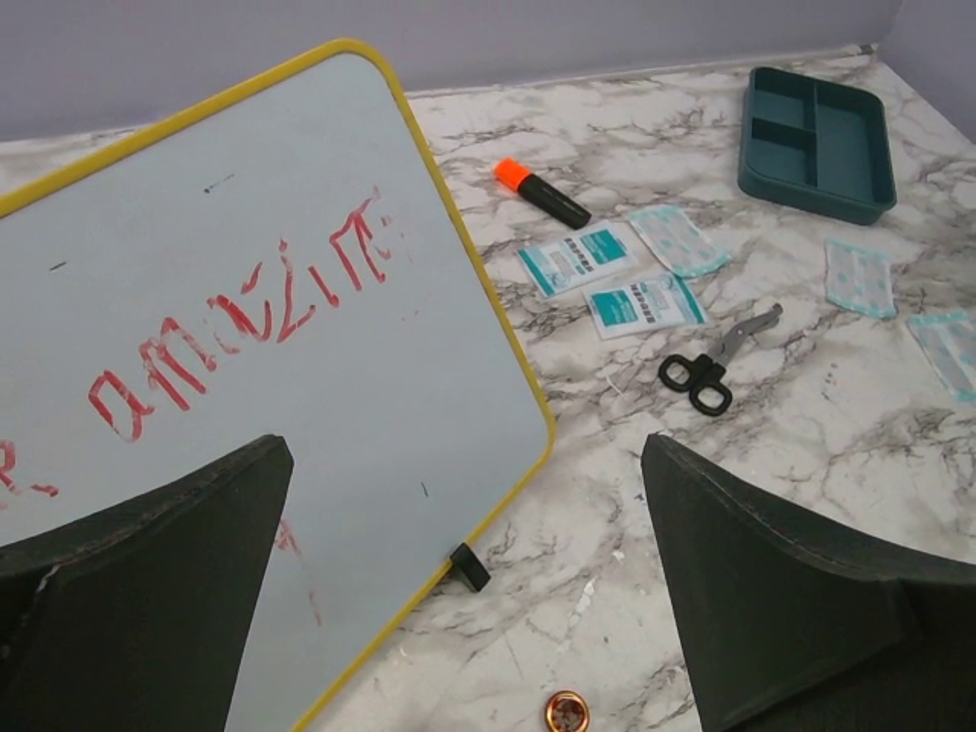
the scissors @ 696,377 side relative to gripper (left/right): right
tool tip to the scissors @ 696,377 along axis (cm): 22.7
